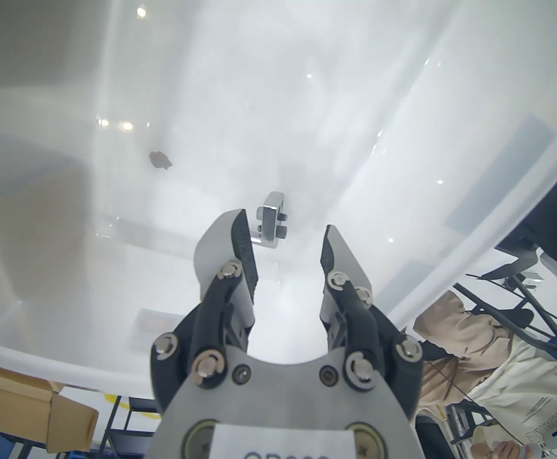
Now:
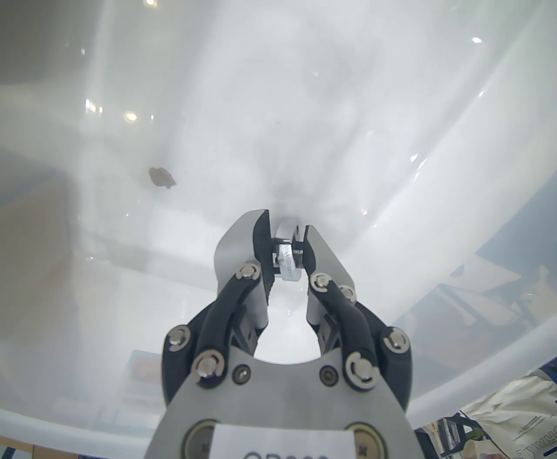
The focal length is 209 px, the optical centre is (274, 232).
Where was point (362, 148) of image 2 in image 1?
[328, 124]
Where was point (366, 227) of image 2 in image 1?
[341, 197]
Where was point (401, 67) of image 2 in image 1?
[351, 52]
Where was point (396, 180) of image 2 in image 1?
[361, 151]
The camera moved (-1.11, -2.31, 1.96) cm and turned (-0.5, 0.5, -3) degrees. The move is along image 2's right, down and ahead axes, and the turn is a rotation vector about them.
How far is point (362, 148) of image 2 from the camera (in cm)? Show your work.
In image 1: (328, 124)
Lens distortion: small
With the camera's turn undone = (328, 124) rotated by (0.5, -0.5, 3) degrees = (332, 125)
Parallax in x = 332 − 362 = -30 px
Pixels from centre = 332 − 274 = 58 px
Depth = (focal length × move right − pixels from centre × move ahead) ÷ parallax = (209 × (-1.11) − 58 × 1.96) ÷ (-30) = (-231.99 − 113.68) ÷ (-30) = -345.67 ÷ (-30) = 11.5 cm
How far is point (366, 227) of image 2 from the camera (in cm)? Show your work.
In image 1: (341, 197)
Lens distortion: small
With the camera's turn undone = (341, 197) rotated by (0.5, -0.5, 3) degrees = (341, 199)
Parallax in y = 199 − 227 = -28 px
Pixels from centre = 199 − 232 = -33 px
Depth = (focal length × move down − pixels from centre × move ahead) ÷ parallax = (209 × (-2.31) − (-33) × 1.96) ÷ (-28) = (-482.79 − (-64.68)) ÷ (-28) = -418.11 ÷ (-28) = 14.9 cm
